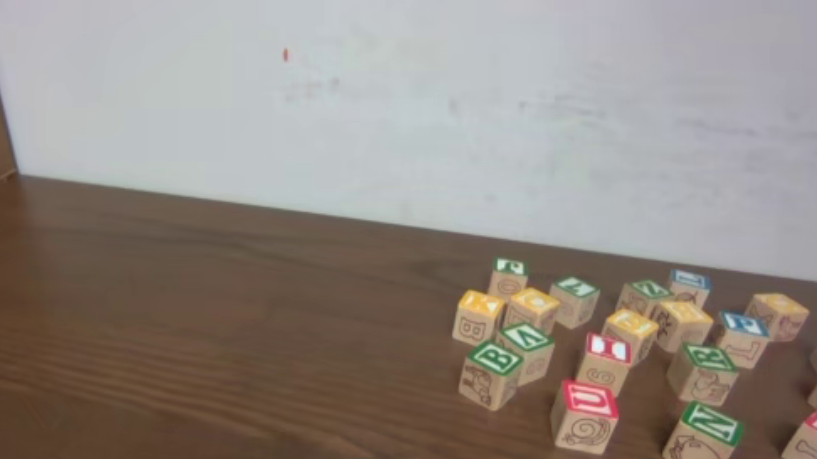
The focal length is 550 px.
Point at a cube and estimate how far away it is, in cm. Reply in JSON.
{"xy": [525, 342], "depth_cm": 38.2}
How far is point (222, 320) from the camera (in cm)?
43.6
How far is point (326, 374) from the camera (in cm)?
38.5
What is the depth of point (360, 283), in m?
0.501
